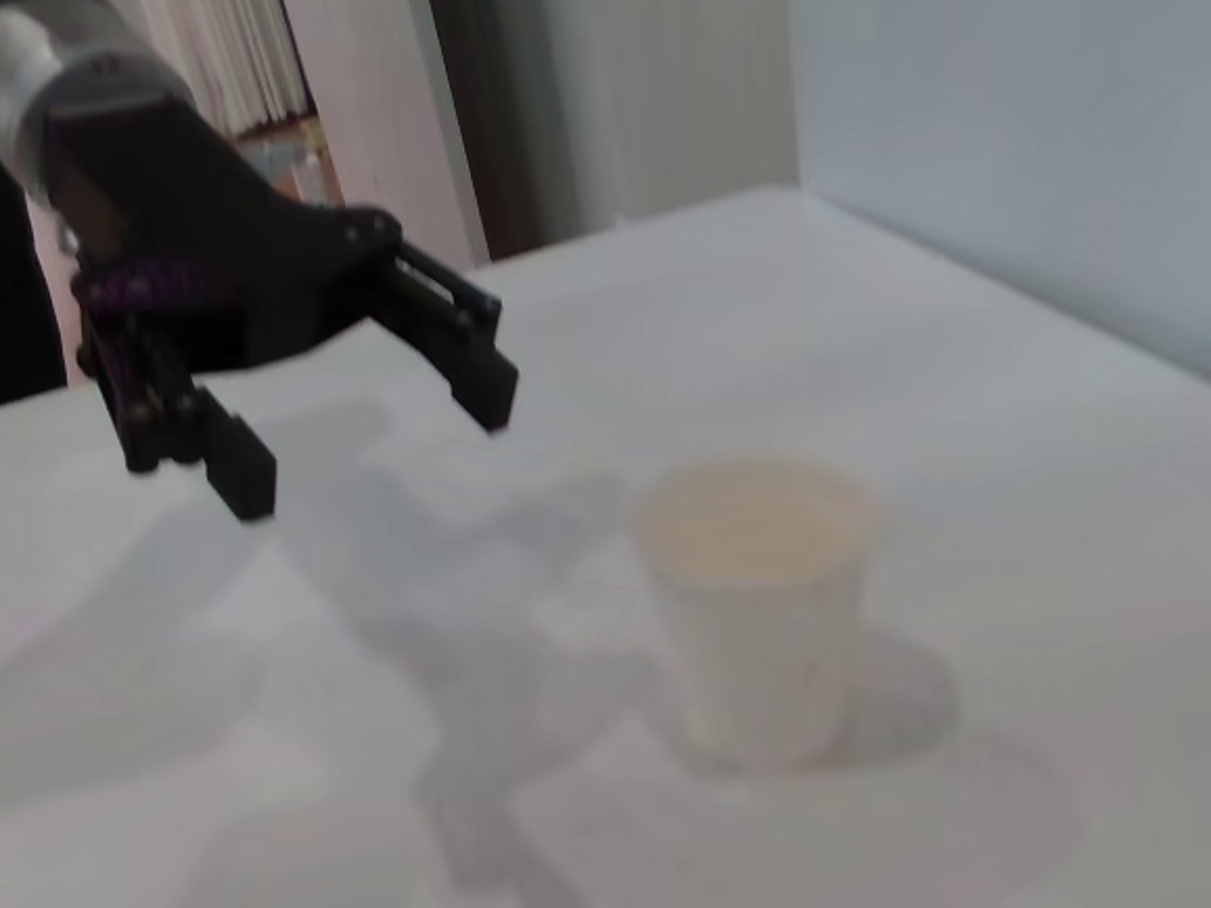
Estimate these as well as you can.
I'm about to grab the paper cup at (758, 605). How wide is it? I'd put it at 6.2 cm.
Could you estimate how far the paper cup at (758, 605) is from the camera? Estimated at 36.3 cm.
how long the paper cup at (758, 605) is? close to 9.6 cm
